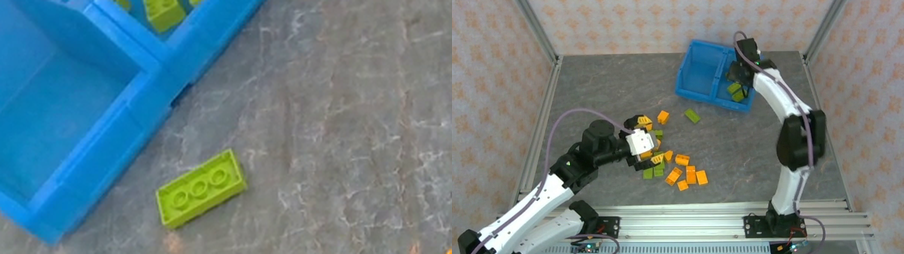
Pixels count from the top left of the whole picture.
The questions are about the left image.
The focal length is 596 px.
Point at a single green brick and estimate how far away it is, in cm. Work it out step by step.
Location: (200, 186)
Edges: (158, 213), (240, 167)
Size in the image = sqrt((240 - 158)**2 + (213 - 167)**2) = 94 px
Actual size ~ 6.8 cm
Distance = focal length * actual size / size in the image = 596 * 6.8 / 94 = 43.1 cm
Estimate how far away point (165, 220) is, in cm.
41.6
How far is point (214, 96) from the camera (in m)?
0.48
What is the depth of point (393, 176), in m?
0.37
